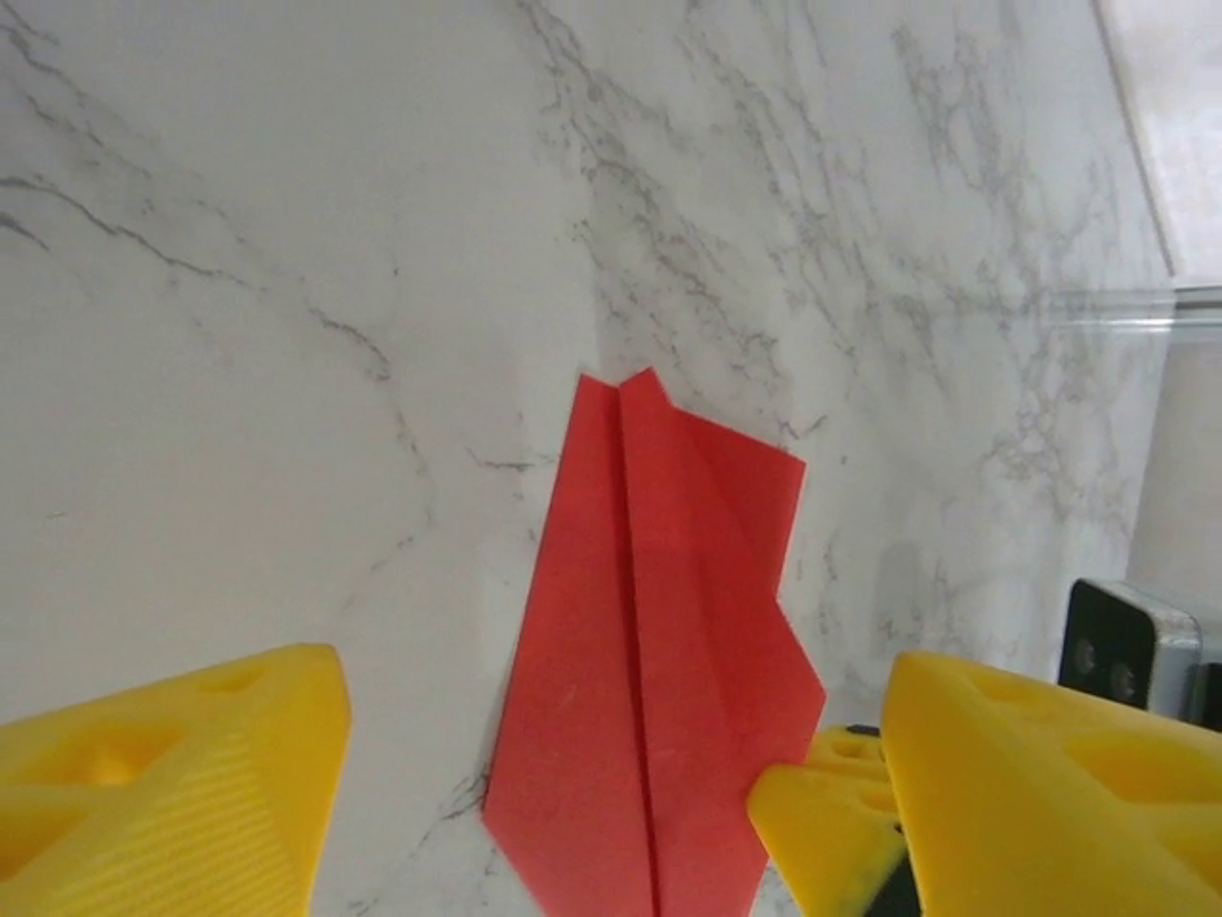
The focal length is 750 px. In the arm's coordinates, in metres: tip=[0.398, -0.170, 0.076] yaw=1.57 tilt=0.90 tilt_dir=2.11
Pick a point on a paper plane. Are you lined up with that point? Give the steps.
Paper plane: at (650, 688)
Spot straight below the gripper: (369, 589)
Error right in the picture: about 0.073 m
Error up in the picture: about -0.039 m
Picture right, in the arm's axes = (cos(yaw), sin(yaw)) = (cos(1.57), sin(1.57)) = (0.001, 1.000)
Picture up, in the arm's axes = (-sin(yaw), cos(yaw)) = (-1.000, 0.001)
Move = error right * picture right + error up * picture up = 0.073 * (0.001, 1.000) + (-0.039) * (-1.000, 0.001) = (0.039, 0.073) m
Goal = tip + move = (0.398, -0.170) + (0.039, 0.073) = (0.437, -0.097) m
Distance to move = sqrt(0.039^2 + 0.073^2) = 0.083 m
Lined up (within 0.02 m)? 0.083 >= 0.02, so no
